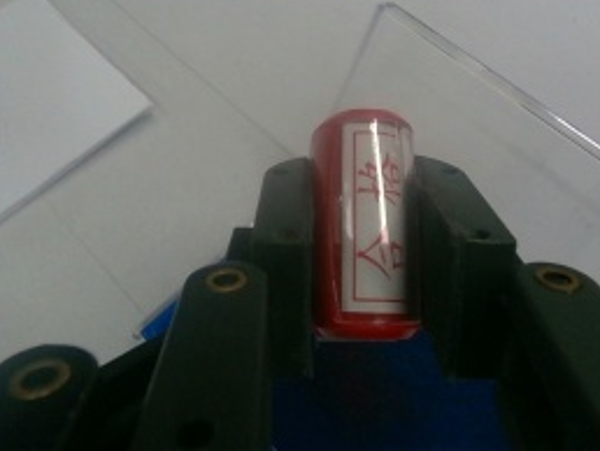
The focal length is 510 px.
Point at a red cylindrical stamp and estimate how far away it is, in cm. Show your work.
Pixel: (361, 154)
Opposite edges: (363, 110), (366, 338)
Apparent size = sqrt((366 - 363)^2 + (338 - 110)^2) = 228 px
Physical size ≈ 4.4 cm
Depth = focal length * physical size / apparent size = 510 * 4.4 / 228 = 9.8 cm
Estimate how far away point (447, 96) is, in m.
0.255
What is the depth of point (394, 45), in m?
0.271
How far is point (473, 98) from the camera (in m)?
0.255
